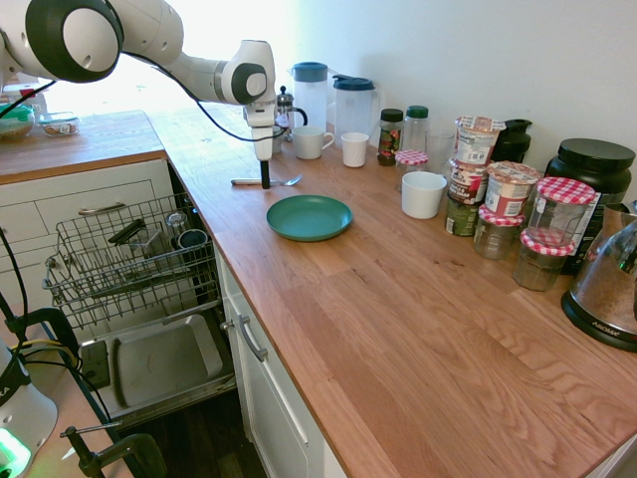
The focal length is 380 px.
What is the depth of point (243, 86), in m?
0.804
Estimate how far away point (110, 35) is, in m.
0.477
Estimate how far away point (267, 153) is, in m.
0.912
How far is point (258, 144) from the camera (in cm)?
90.0
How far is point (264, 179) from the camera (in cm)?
99.7
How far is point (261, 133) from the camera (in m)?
0.893
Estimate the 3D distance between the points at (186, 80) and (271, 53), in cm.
20.0
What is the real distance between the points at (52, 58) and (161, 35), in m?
0.200
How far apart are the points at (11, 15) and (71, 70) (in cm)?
8.1
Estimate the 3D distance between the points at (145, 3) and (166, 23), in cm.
4.3
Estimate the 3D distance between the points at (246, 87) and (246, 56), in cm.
7.3
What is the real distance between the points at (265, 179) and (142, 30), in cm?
47.1
